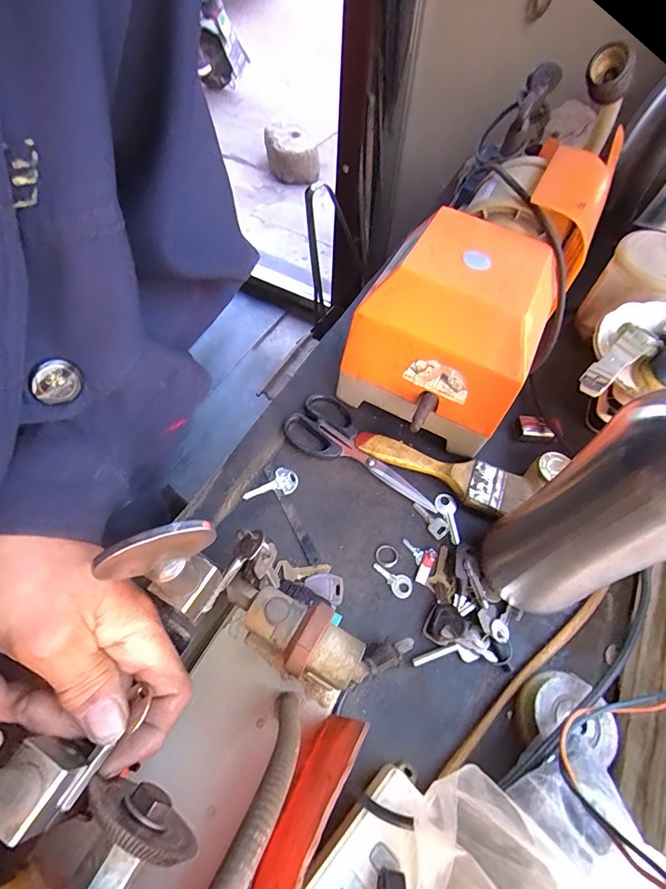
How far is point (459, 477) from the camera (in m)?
0.402
